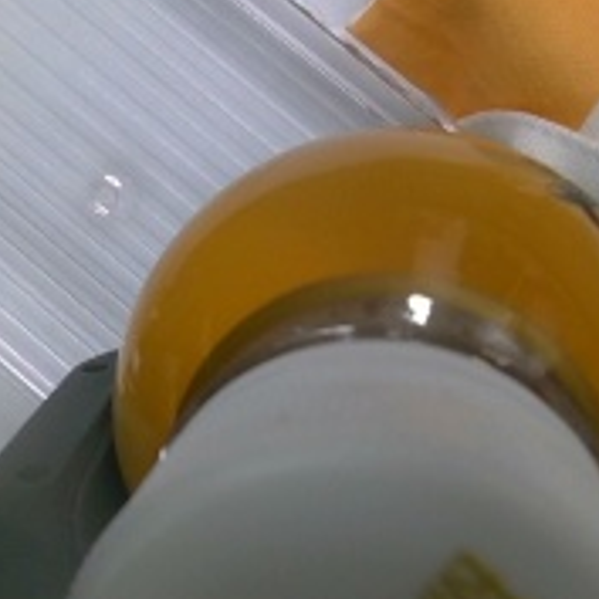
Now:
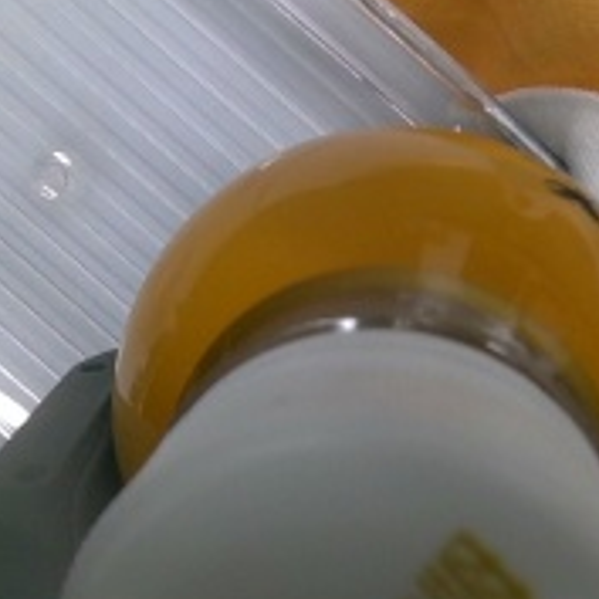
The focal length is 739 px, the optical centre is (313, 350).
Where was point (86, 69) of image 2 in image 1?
[132, 105]
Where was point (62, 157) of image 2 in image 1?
[113, 180]
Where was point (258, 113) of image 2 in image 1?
[277, 137]
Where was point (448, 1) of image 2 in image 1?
[421, 44]
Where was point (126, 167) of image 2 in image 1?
[167, 186]
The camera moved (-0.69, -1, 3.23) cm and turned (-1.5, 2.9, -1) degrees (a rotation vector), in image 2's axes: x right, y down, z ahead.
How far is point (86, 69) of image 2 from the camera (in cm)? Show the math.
In image 1: (132, 105)
Lens distortion: small
With the camera's turn undone = (132, 105) rotated by (1.5, -2.9, 1) degrees = (95, 76)
Disparity in x = 95 - 86 = 9 px, too small to triangulate
Depth ≈ 19.9 cm
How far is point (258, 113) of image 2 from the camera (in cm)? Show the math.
In image 1: (277, 137)
Lens distortion: small
With the camera's turn undone = (277, 137) rotated by (1.5, -2.9, 1) degrees = (243, 114)
Disparity in x = 243 - 258 = -15 px
Pixels from centre = 243 - 313 = -70 px
Depth = (focal length · move right - pixels from centre · move ahead) / disparity = (739 · (-0.69) - (-70) · 3.23) / (-15) = (-509.91 - (-226.1)) / (-15) = -283.81 / (-15) = 18.9 cm
